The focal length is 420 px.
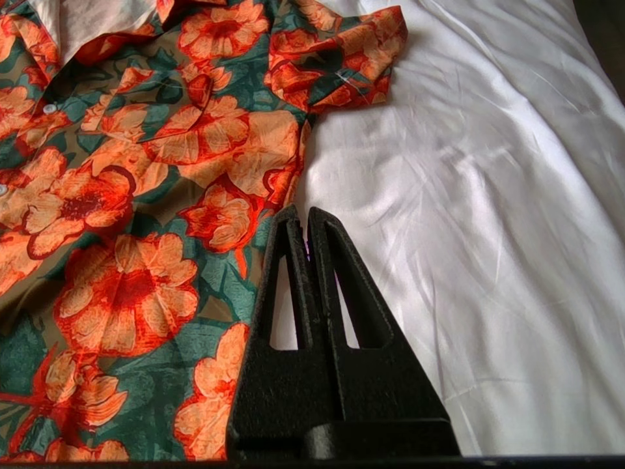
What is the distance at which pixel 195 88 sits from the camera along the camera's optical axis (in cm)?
41.5

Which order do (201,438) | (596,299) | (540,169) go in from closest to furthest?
1. (201,438)
2. (596,299)
3. (540,169)

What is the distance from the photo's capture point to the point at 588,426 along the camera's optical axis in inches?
10.29

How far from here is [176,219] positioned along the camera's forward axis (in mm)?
328

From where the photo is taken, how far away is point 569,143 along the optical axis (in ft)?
1.271

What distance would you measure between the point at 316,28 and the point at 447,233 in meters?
0.272

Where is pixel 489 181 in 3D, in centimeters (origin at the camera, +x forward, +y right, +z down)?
(36.0, 14.5, -4.4)

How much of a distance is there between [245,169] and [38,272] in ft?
0.588

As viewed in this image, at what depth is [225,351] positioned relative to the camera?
0.268 m

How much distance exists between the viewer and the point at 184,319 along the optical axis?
284mm

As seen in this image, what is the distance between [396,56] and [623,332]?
0.308 metres

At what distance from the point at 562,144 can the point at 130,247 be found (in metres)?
0.367

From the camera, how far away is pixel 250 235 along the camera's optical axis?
324mm

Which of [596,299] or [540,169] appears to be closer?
[596,299]

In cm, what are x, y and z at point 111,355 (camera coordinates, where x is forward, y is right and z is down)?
(27.1, -13.5, 8.1)

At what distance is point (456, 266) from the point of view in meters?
0.315

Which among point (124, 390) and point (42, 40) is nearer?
point (124, 390)

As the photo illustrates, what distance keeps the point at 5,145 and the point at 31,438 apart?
0.880 feet

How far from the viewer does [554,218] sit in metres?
0.340

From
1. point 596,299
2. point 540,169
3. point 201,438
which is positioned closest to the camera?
point 201,438

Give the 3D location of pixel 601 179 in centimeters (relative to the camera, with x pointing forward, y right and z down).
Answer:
(37.0, 23.8, -4.6)

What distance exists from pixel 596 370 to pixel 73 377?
0.334m

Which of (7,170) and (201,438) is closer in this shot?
(201,438)
